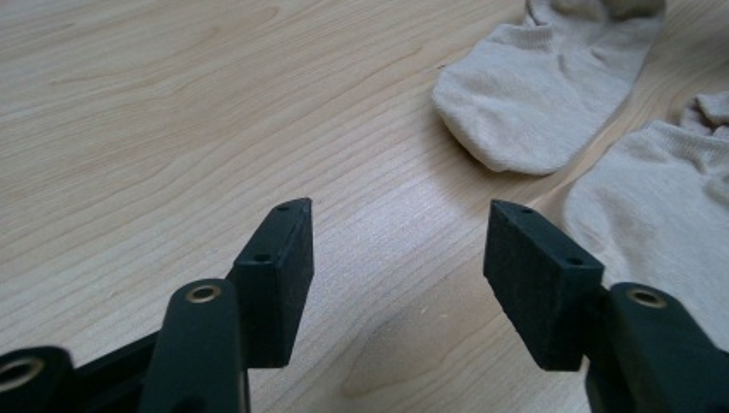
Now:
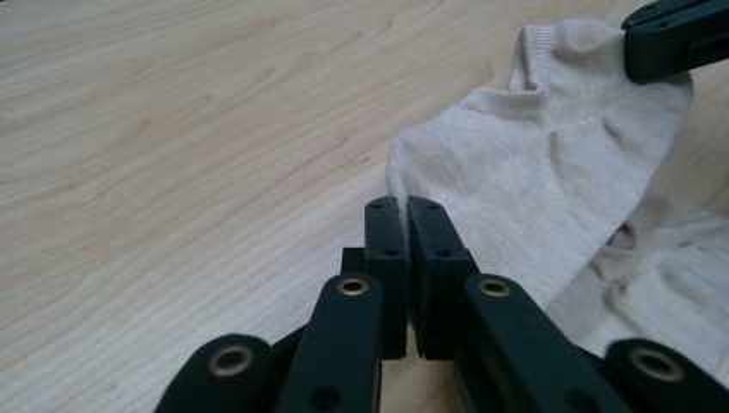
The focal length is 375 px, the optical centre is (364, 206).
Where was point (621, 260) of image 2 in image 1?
[724, 153]
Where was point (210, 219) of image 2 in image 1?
[292, 113]
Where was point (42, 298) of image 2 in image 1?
[135, 175]
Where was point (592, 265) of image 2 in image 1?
[689, 159]
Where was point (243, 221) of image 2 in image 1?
[325, 115]
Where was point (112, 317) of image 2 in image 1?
[206, 193]
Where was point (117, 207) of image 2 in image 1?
[197, 101]
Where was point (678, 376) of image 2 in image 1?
on the gripper
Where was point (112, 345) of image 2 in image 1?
[209, 216]
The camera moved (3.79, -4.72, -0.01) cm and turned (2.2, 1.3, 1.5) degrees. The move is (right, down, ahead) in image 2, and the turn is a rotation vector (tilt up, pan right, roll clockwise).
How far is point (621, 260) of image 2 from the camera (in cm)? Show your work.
Match in image 1: (724, 153)
Lens distortion: small
Without the rotation = (724, 153) rotated by (-2.2, -1.3, -1.5) degrees = (705, 160)
Parallax in y = 160 - 260 = -100 px
Pixels from centre = 160 - 206 = -46 px
Depth = (focal length * move down - pixels from centre * move ahead) / parallax = (375 * (-4.72) - (-46) * (-0.01)) / (-100) = (-1770 - 0.46) / (-100) = -1770.46 / (-100) = 17.7 cm
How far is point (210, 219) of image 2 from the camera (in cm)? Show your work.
Match in image 1: (292, 113)
Lens distortion: small
Without the rotation = (292, 113) rotated by (-2.2, -1.3, -1.5) degrees = (282, 130)
Parallax in y = 130 - 219 = -89 px
Pixels from centre = 130 - 206 = -76 px
Depth = (focal length * move down - pixels from centre * move ahead) / parallax = (375 * (-4.72) - (-76) * (-0.01)) / (-89) = (-1770 - 0.76) / (-89) = -1770.76 / (-89) = 19.9 cm
